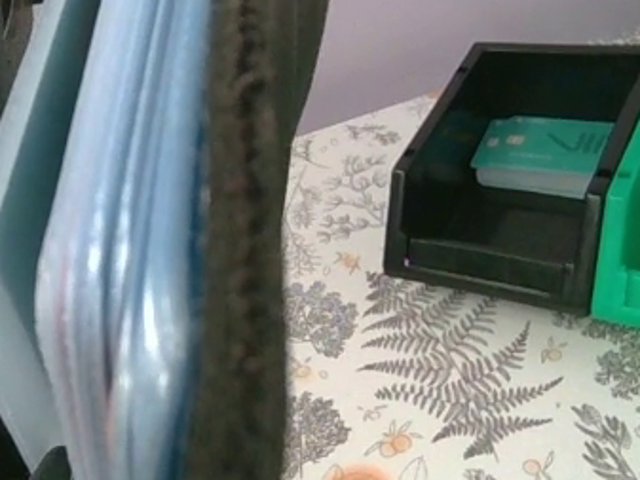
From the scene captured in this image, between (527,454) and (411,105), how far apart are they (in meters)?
0.339

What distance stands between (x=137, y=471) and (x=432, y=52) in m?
0.710

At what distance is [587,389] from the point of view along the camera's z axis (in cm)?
47.5

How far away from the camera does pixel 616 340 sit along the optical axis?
19.50 inches

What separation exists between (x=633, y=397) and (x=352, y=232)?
0.216 metres

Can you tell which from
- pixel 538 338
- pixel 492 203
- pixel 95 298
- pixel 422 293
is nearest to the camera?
pixel 95 298

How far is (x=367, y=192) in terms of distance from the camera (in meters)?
0.639

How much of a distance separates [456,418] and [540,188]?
0.181m

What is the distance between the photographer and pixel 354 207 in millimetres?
629

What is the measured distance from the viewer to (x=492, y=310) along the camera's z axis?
52.9 cm

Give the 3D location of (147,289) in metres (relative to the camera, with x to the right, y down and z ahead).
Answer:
(-0.014, 0.004, 0.064)

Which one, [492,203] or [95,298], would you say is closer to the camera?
[95,298]

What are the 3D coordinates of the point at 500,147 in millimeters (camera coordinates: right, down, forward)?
(120, -65, 598)

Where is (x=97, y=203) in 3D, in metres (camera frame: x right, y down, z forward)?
(-0.019, -0.003, 0.066)

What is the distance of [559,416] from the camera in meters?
0.467

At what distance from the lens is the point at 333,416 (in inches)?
19.61

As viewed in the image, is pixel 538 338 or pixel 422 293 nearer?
pixel 538 338

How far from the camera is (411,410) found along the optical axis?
0.490 m

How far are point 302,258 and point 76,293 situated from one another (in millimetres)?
539

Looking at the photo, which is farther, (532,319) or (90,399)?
(532,319)

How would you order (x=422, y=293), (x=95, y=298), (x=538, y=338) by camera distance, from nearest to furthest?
(x=95, y=298), (x=538, y=338), (x=422, y=293)

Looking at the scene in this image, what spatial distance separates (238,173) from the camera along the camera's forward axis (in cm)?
6.6

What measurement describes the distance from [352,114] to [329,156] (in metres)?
0.099
